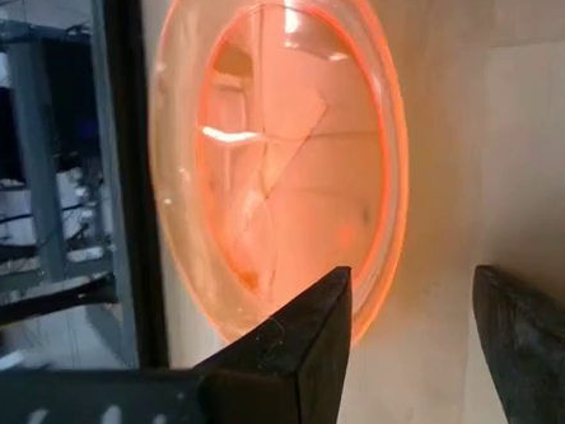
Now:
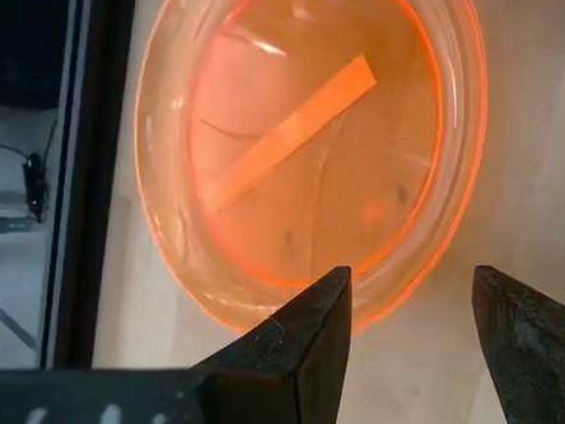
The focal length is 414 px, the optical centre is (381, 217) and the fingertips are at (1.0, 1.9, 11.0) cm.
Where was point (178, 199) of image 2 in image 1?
[197, 242]
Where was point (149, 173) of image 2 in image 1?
[171, 223]
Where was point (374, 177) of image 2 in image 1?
[340, 203]
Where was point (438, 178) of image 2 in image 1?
[392, 198]
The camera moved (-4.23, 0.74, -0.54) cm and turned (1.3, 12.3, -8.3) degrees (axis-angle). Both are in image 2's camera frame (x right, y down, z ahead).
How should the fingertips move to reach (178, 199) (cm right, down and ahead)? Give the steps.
Match in image 1: (197, 242)
Lens distortion: small
Corrected for the turn = (197, 242) rotated by (-1.3, -12.3, 8.3) degrees = (75, 218)
Parallax in x = 75 - 178 = -103 px
Pixels from centre = 75 - 381 = -306 px
Depth = (focal length × move right - pixels from centre × move ahead) / parallax = (414 × (-4.23) - (-306) × (-0.54)) / (-103) = (-1751.22 - 165.24) / (-103) = -1916.46 / (-103) = 18.6 cm
Right of the camera = (x - centre x) × depth / focal length = (178 - 381) × 18.6 / 414 = -9.1 cm
Down from the camera = (y - centre y) × depth / focal length = (199 - 217) × 18.6 / 414 = -0.8 cm
Offset = (right, down, depth) - fingertips = (-9.1, -0.8, 18.6) - (1.0, 1.9, 11.0) = (-10.1, -2.7, 7.6) cm
Between the fingers? no
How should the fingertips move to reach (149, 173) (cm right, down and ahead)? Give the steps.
Match in image 1: (171, 223)
Lens distortion: small
Corrected for the turn = (171, 223) rotated by (-1.3, -12.3, 8.3) degrees = (45, 192)
Parallax in x = 45 - 149 = -104 px
Pixels from centre = 45 - 381 = -336 px
Depth = (focal length × move right - pixels from centre × move ahead) / parallax = (414 × (-4.23) - (-336) × (-0.54)) / (-104) = (-1751.22 - 181.44) / (-104) = -1932.66 / (-104) = 18.6 cm
Right of the camera = (x - centre x) × depth / focal length = (149 - 381) × 18.6 / 414 = -10.4 cm
Down from the camera = (y - centre y) × depth / focal length = (173 - 217) × 18.6 / 414 = -2.0 cm
Offset = (right, down, depth) - fingertips = (-10.4, -2.0, 18.6) - (1.0, 1.9, 11.0) = (-11.4, -3.9, 7.6) cm
Between the fingers? no
